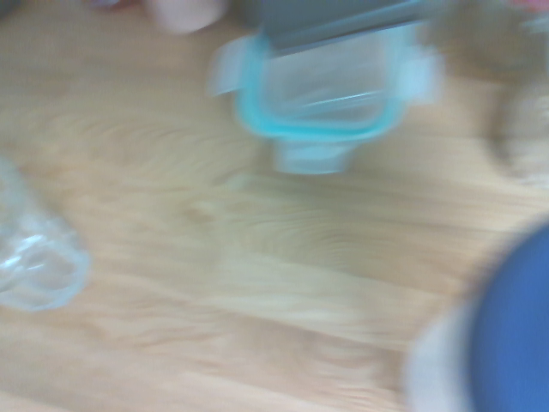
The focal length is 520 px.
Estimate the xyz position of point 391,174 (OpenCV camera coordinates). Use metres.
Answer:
(0.098, -0.023, 0.439)

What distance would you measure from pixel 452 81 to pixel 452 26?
5.8 cm

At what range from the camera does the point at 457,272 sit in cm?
41.0

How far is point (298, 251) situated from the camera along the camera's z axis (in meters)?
0.421

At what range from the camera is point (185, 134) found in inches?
18.21

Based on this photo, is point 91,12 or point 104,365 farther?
point 91,12

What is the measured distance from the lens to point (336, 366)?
0.393 m

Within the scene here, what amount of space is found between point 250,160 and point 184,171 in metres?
0.058

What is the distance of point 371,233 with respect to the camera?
424mm

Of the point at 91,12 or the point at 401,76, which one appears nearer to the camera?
the point at 401,76

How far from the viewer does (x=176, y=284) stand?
0.419 meters

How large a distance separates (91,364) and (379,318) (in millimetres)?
224

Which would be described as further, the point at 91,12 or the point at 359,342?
the point at 91,12

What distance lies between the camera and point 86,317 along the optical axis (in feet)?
1.361

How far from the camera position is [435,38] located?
1.567 feet

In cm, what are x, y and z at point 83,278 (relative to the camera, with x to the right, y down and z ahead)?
(-15.6, 6.3, 42.5)

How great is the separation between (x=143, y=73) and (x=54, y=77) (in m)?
0.085

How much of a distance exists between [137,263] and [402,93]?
9.80 inches

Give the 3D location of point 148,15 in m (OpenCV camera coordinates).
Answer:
(-0.123, -0.179, 0.507)

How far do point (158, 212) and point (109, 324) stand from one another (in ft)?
0.320

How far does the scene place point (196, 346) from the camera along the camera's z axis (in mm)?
402
